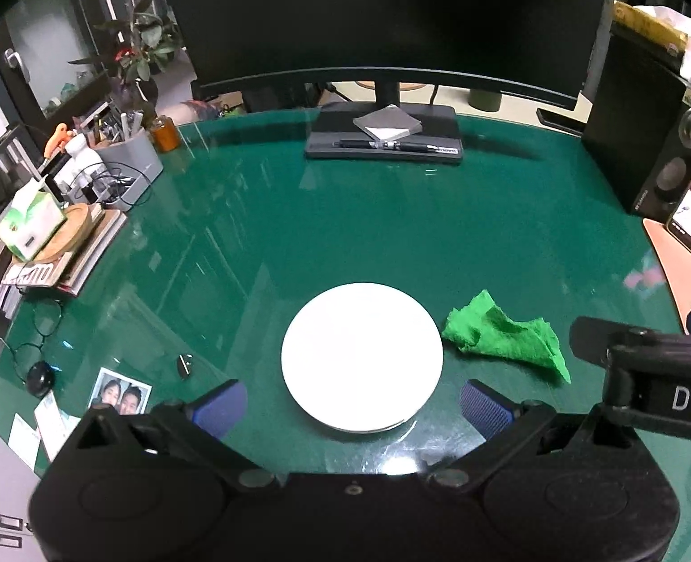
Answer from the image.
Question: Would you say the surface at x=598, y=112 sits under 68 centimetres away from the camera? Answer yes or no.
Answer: yes

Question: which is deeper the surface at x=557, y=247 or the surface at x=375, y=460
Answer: the surface at x=557, y=247

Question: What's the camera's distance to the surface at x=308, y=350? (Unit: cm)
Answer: approximately 24 centimetres

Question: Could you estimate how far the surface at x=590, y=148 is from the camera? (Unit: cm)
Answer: approximately 45 centimetres

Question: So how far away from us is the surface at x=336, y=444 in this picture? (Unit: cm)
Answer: approximately 24 centimetres

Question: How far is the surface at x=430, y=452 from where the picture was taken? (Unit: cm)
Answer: approximately 23 centimetres

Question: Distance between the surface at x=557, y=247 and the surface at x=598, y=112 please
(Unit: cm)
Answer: approximately 32 centimetres

